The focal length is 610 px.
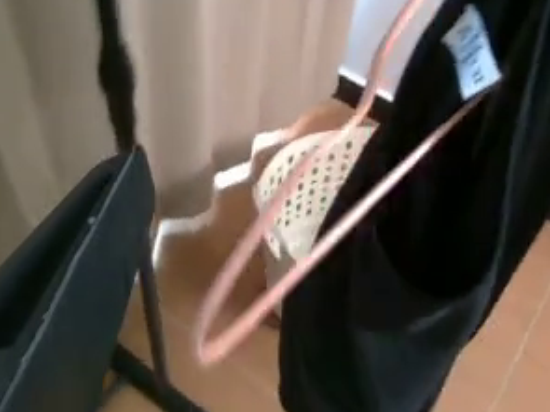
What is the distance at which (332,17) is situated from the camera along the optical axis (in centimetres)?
148.9

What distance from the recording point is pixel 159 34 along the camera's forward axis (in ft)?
3.321

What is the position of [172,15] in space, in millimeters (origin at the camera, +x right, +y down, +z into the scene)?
(-160, -307, 989)

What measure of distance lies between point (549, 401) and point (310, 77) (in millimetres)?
962

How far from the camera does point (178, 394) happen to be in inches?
46.14

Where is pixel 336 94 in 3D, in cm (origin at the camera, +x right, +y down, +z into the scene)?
(18.8, -33.2, 177.3)

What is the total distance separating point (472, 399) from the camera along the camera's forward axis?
1.227m

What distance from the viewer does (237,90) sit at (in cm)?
130.3

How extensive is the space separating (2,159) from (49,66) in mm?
147

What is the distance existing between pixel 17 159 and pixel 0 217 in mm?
102

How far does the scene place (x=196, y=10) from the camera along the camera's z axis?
993 mm

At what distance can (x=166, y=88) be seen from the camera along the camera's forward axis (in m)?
1.108

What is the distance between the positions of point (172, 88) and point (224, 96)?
0.177 meters

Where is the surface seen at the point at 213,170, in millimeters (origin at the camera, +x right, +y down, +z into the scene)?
(-130, -81, 1373)

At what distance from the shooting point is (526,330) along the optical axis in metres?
1.339

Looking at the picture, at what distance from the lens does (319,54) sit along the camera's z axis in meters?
1.557
